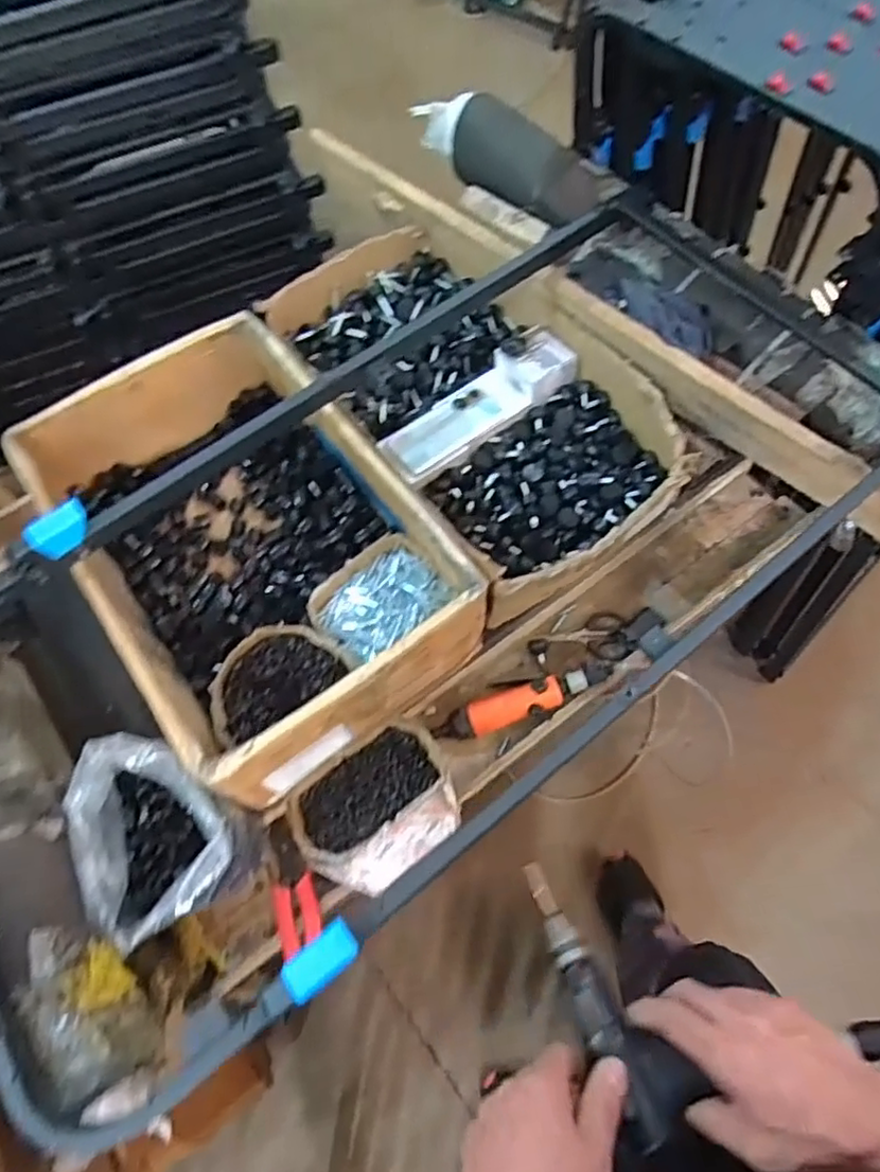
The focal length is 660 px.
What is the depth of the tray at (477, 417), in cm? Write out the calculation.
Opposite edges: (397, 469), (565, 344)
Real span ≈ 28.6 cm
Span in the image = √((565 − 397)² + (469 − 344)²) = 209 px
Distance from the camera = focal length × real span ÷ span in the image = 660 × 28.6 ÷ 209 = 90.3 cm
